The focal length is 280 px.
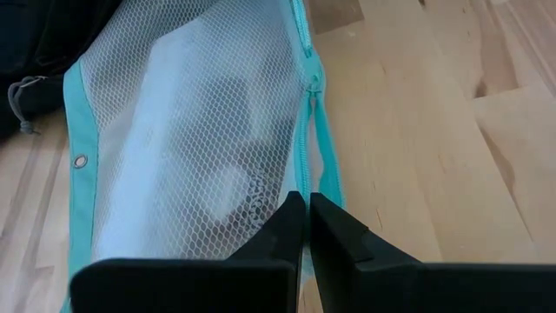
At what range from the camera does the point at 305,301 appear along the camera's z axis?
0.584 ft

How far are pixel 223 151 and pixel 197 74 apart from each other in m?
0.07

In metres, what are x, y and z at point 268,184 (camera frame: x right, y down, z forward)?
(-0.007, 0.015, 0.168)

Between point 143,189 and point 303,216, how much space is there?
14.3 cm

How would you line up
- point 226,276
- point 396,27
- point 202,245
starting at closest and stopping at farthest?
point 226,276
point 202,245
point 396,27

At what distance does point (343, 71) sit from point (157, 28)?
0.540ft

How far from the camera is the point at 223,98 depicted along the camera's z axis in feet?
0.65

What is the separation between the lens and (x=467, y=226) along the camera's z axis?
0.16 metres

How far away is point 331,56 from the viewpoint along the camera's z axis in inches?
9.67

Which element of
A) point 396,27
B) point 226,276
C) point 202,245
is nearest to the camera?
point 226,276

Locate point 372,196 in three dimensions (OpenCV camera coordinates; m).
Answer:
(0.062, 0.024, 0.189)

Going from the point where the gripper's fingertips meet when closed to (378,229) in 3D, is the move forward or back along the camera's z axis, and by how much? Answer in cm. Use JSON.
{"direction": "forward", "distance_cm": 7.1}

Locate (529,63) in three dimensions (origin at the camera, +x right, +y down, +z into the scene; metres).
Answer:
(0.168, -0.065, 0.187)

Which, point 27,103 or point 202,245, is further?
point 27,103

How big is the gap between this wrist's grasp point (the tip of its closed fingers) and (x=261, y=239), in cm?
4.5

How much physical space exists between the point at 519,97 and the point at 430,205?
0.09m

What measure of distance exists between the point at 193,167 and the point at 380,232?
5.04 inches

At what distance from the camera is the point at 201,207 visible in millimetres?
173

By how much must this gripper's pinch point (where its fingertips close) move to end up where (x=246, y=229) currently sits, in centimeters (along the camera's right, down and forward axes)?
(-3.0, 2.1, 5.4)

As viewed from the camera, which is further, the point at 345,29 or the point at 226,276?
the point at 345,29

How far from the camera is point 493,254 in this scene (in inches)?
6.12

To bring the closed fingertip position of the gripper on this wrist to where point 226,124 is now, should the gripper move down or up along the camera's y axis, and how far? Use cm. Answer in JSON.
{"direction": "up", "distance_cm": 4.3}

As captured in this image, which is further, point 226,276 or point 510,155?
point 510,155

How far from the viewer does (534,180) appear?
0.16 meters

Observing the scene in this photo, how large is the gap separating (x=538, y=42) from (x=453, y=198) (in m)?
0.13

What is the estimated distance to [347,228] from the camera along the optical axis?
0.07 m

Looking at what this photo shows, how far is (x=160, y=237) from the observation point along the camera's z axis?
0.564ft
